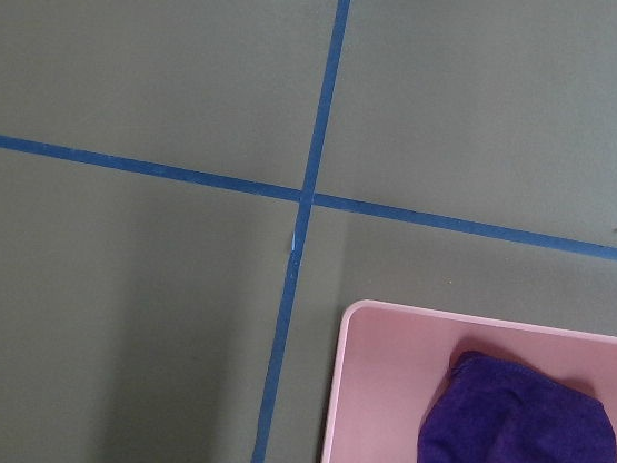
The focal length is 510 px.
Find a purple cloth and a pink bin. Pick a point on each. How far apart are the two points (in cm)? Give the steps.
Purple cloth: pixel (500, 412), depth ≈ 39.5 cm
Pink bin: pixel (397, 351), depth ≈ 40.5 cm
Gap in the image plane ≈ 9.0 cm
Depth gap = 40.5 - 39.5 = 1.0 cm
Total distance = √(gap in the image plane² + depth gap²) = √(9.0² + 1.0²) = 9.1 cm
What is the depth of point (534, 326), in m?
0.415
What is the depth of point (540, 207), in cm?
42.8
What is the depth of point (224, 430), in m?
0.392
